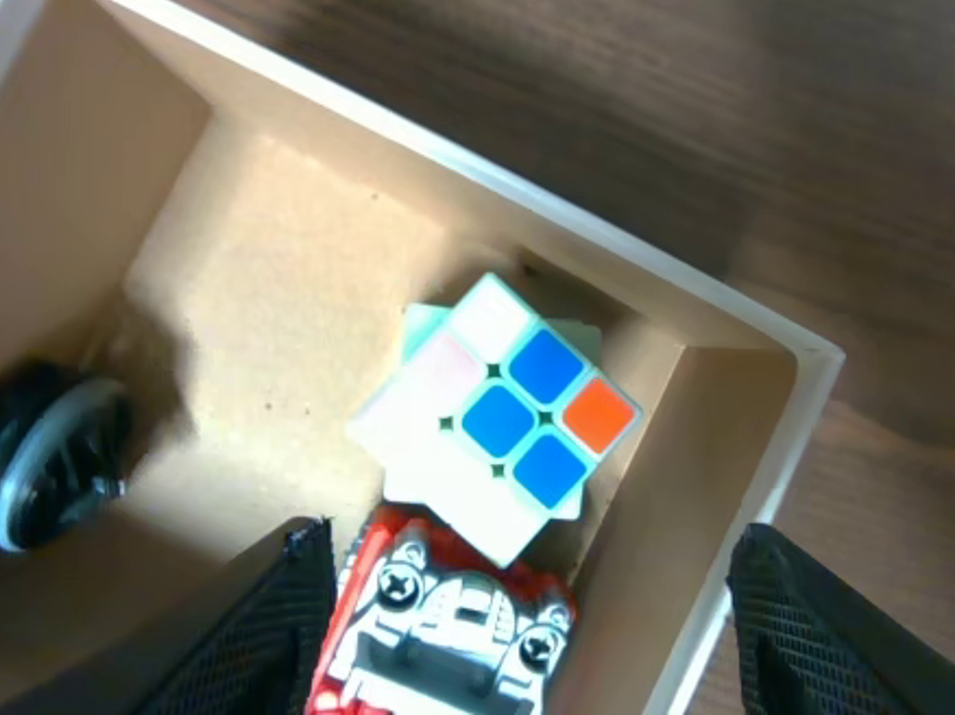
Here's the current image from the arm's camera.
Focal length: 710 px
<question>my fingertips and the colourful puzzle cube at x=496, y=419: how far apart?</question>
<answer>90 millimeters</answer>
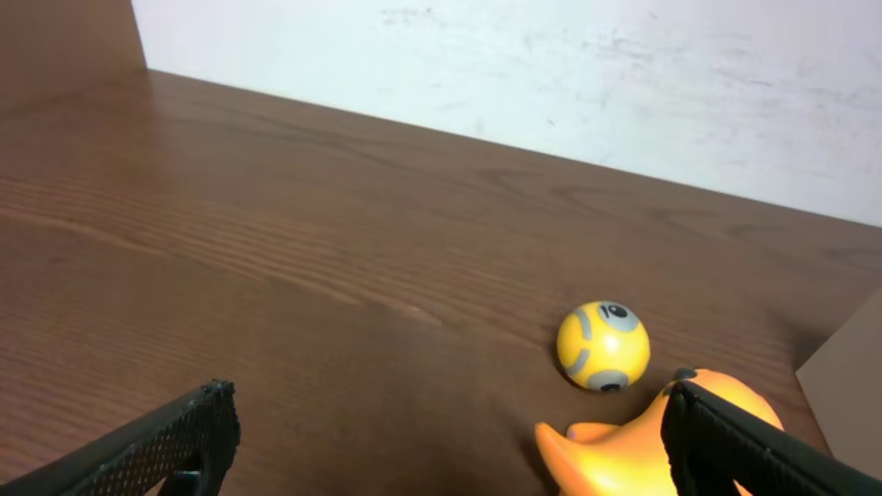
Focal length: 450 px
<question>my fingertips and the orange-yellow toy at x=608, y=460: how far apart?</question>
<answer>145 millimeters</answer>
